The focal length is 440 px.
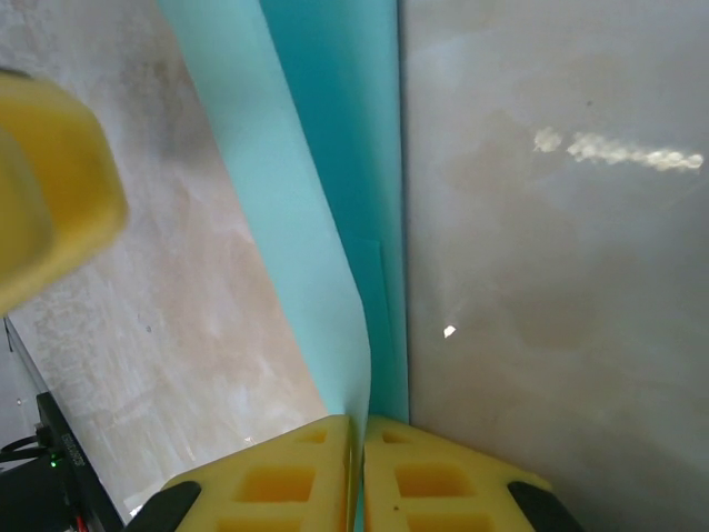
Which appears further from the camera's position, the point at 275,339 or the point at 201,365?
the point at 201,365

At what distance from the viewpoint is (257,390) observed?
123 millimetres

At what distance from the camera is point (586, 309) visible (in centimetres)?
5.8

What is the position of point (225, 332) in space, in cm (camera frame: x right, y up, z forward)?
(-3.9, -2.0, 13.0)

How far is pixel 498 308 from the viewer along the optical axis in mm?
67

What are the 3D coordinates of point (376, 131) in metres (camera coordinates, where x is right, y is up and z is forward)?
(0.004, 0.022, 0.071)

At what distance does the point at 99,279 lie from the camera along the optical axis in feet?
0.697

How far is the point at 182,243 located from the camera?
140mm

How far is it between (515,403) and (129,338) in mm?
180

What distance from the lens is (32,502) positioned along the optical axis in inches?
12.45

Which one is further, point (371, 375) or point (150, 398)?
point (150, 398)

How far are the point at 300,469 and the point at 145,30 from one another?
5.23 inches

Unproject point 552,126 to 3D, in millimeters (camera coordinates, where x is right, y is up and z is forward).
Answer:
(26, 18, 57)

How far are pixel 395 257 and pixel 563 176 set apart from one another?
0.096ft

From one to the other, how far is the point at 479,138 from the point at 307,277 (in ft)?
0.149

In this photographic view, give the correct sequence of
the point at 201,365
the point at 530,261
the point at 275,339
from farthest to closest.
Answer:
the point at 201,365 → the point at 275,339 → the point at 530,261

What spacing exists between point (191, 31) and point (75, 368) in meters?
0.272

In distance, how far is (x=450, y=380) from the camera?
75 millimetres

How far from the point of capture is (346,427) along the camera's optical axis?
0.273 ft

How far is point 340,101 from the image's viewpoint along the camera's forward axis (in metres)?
0.075

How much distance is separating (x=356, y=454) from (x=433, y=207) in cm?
5.0

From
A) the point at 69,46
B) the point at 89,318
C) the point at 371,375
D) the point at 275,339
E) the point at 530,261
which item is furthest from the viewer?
the point at 89,318
